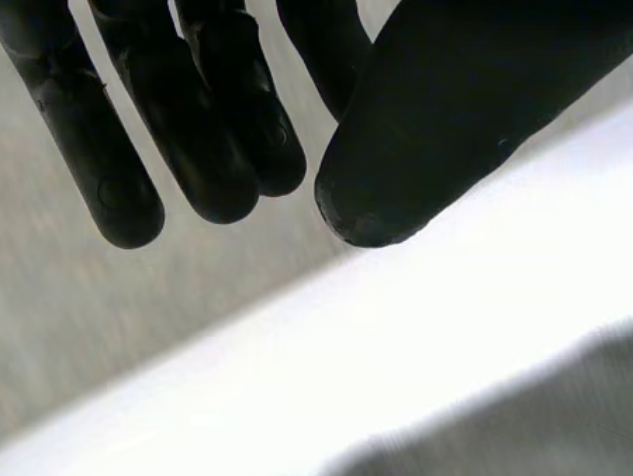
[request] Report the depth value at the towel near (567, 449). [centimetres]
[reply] 34.8 cm
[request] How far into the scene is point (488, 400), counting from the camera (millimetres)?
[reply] 412 mm
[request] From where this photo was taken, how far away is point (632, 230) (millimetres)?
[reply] 533 mm
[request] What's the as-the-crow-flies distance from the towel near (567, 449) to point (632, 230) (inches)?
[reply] 10.7 in
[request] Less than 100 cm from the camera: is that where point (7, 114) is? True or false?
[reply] True
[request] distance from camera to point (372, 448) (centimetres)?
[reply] 41.5 cm
